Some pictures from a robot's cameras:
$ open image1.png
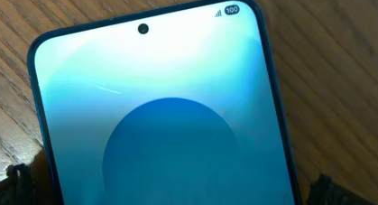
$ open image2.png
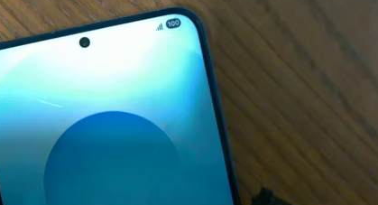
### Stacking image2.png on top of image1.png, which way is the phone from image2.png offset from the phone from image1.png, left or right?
left

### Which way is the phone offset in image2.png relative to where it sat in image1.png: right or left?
left

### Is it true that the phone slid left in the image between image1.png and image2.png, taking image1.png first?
yes

